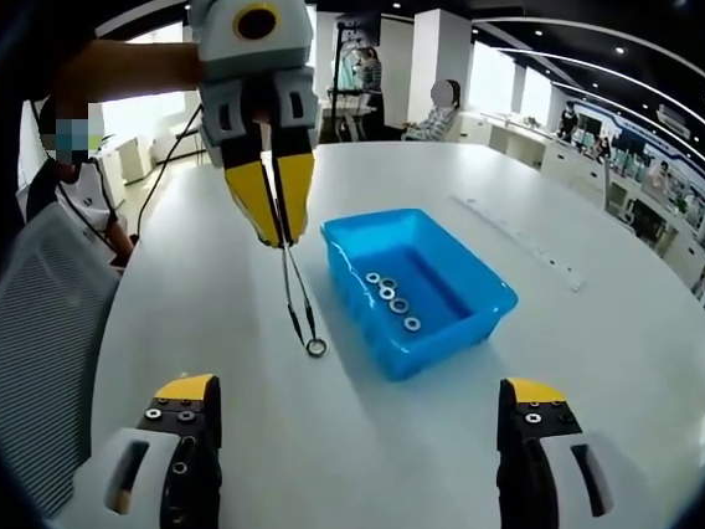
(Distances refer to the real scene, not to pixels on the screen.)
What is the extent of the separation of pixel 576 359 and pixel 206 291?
1.310 feet

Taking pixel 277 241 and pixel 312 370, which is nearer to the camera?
pixel 277 241

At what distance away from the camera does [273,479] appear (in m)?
0.120

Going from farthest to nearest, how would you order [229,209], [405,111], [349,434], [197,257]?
[405,111] > [229,209] > [197,257] > [349,434]

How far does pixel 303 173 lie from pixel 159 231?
0.371 meters

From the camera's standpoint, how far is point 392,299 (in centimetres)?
25.0

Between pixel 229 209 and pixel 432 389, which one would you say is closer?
pixel 432 389

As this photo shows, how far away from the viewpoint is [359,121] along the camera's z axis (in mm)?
2139

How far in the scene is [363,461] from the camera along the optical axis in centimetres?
13.5

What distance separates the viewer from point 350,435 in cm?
15.0

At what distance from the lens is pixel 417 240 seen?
30.3 cm

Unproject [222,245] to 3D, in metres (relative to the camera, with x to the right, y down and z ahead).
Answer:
(-0.174, -0.026, 0.321)

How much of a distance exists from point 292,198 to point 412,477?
0.604ft

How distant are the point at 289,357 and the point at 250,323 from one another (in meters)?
0.054

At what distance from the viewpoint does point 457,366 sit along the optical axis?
0.631ft

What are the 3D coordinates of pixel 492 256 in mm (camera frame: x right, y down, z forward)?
(187, -11, 316)

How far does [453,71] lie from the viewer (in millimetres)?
3133

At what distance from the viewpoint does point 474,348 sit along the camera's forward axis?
20.6cm

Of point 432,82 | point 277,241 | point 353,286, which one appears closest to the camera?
point 277,241

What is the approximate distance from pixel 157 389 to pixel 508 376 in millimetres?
299

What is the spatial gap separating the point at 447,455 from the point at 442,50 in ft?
14.952

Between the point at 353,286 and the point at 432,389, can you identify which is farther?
the point at 353,286

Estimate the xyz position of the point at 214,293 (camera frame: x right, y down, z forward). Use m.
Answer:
(-0.148, 0.031, 0.251)
